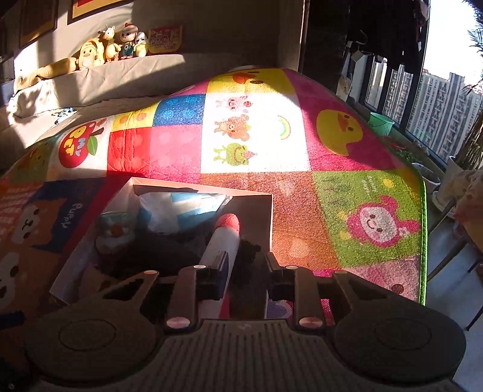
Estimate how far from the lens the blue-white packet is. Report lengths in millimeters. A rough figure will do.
244 millimetres
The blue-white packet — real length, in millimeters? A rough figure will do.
84 millimetres
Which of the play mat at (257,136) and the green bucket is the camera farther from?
the green bucket
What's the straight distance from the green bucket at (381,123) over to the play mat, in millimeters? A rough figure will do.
2530 millimetres
